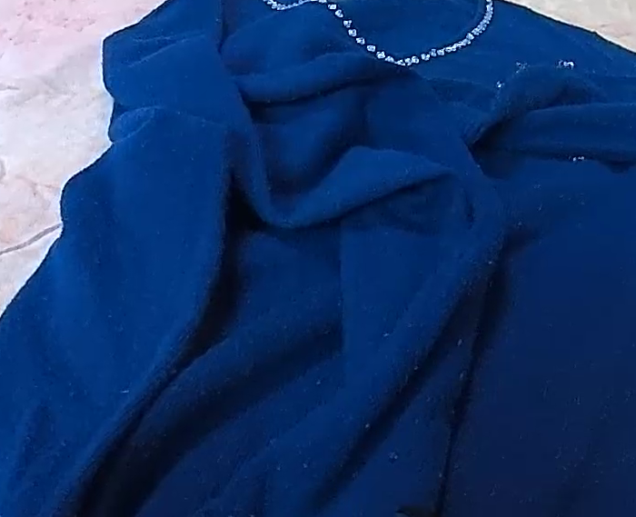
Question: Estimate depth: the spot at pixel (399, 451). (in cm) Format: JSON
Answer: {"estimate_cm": 18.6}

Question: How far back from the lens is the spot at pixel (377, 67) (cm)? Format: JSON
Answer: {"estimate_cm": 30.2}

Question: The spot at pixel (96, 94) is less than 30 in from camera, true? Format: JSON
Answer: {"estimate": true}

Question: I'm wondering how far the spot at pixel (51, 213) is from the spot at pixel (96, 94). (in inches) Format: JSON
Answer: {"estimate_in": 4.0}

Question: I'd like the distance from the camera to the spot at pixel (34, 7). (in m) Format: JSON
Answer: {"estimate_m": 0.437}

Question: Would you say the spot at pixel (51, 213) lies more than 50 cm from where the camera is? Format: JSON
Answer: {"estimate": false}

